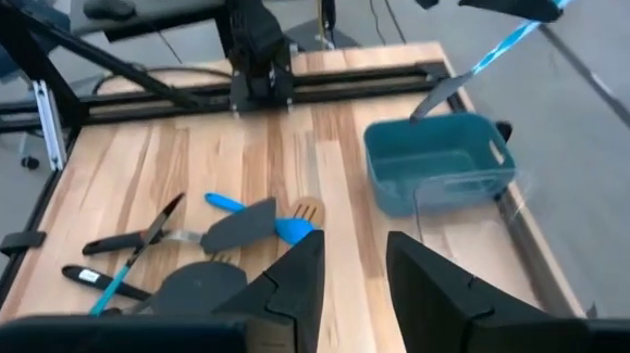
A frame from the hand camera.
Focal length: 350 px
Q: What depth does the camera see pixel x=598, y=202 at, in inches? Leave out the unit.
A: 60.6
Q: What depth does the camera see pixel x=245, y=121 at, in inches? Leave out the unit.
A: 27.4
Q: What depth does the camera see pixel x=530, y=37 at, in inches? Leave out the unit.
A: 94.0
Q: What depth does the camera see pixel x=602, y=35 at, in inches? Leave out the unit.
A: 93.1
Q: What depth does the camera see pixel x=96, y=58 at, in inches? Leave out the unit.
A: 23.7
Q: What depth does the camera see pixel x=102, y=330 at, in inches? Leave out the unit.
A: 1.4
